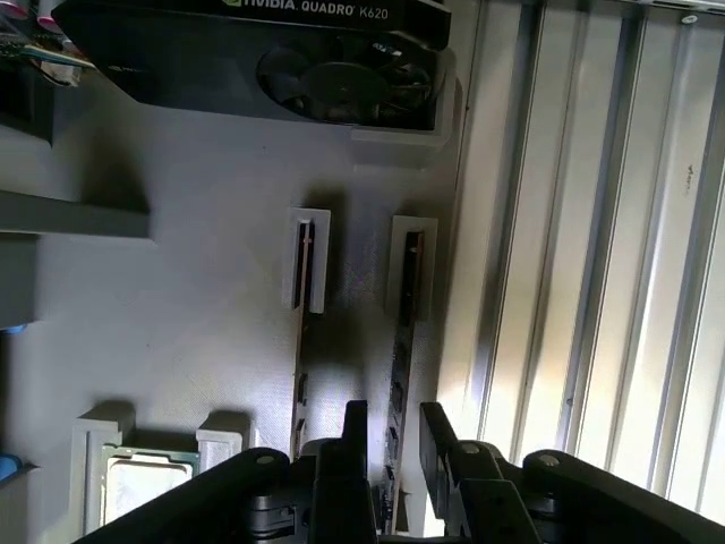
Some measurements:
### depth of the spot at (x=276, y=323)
The spot at (x=276, y=323) sits about 17.4cm away.

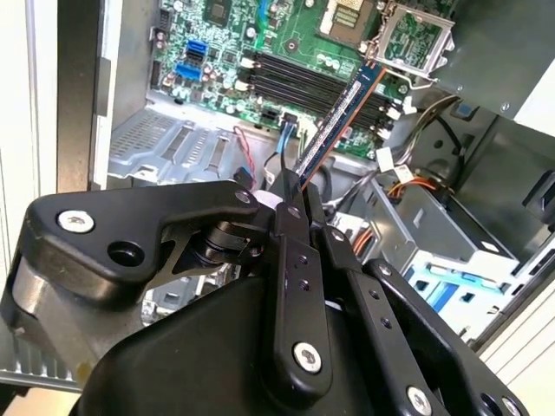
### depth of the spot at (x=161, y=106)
The spot at (x=161, y=106) sits about 34.7cm away.

